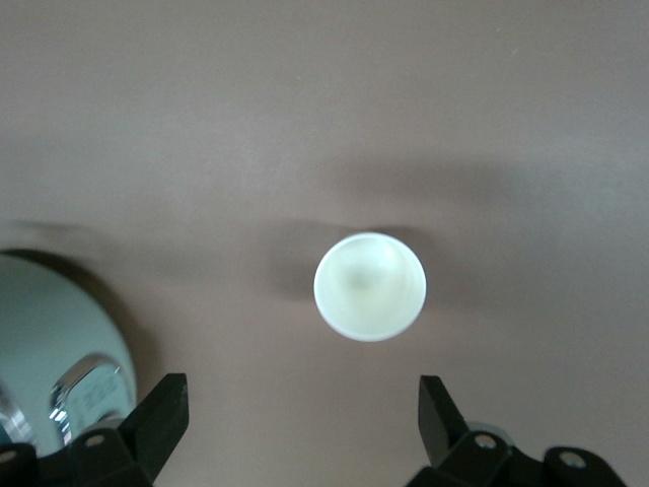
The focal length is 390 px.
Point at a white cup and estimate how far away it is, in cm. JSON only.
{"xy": [370, 278], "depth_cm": 35.4}
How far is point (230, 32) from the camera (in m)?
0.323
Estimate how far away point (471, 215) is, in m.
0.343
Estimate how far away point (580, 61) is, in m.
0.316
